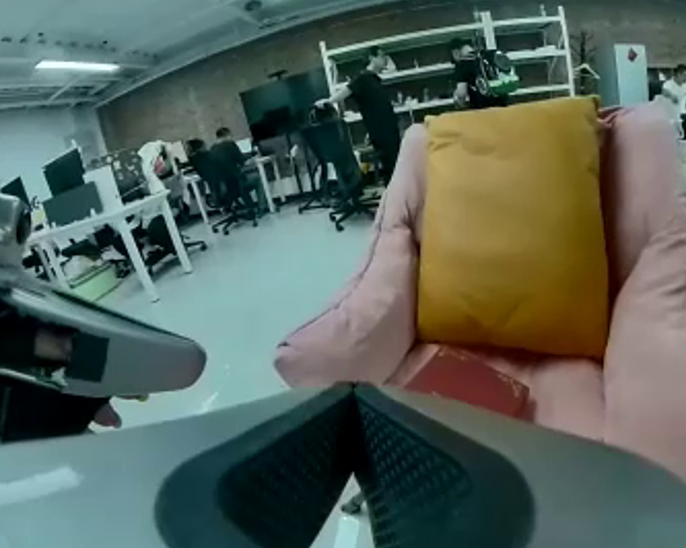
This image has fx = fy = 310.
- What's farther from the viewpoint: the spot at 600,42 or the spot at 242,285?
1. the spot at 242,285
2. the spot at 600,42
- 2.
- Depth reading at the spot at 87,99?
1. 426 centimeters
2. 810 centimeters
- 1.
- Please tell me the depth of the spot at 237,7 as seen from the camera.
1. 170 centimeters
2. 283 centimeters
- 2.
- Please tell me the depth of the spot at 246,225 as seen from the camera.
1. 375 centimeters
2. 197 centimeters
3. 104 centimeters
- 1.
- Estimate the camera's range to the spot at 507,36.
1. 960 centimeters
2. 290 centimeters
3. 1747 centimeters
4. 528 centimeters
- 2.
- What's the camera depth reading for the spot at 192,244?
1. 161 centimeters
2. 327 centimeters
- 2.
